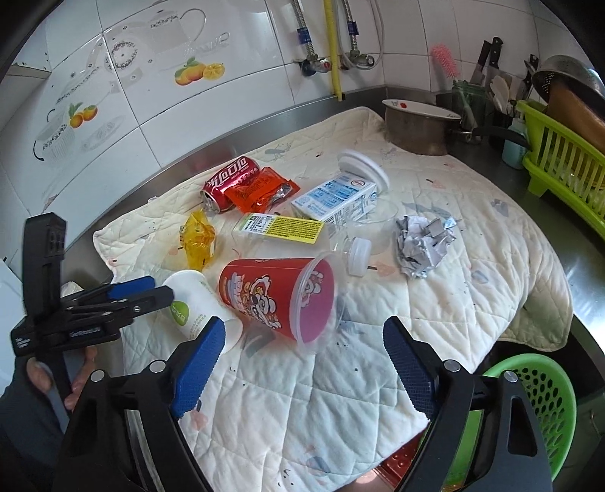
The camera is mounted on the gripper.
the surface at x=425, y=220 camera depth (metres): 0.246
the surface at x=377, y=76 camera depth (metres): 0.502
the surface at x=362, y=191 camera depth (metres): 0.296
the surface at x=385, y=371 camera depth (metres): 0.185
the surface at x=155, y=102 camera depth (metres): 0.301
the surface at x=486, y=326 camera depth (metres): 0.180
